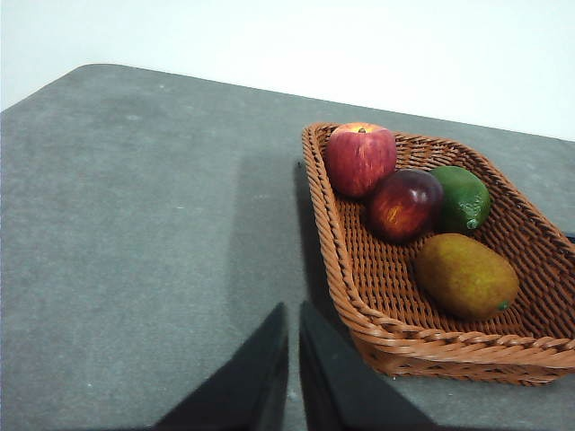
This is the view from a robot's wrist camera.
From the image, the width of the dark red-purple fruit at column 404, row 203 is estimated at 7 centimeters.
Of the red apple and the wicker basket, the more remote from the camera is the red apple.
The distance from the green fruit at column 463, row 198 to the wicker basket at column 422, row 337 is 19 centimeters.
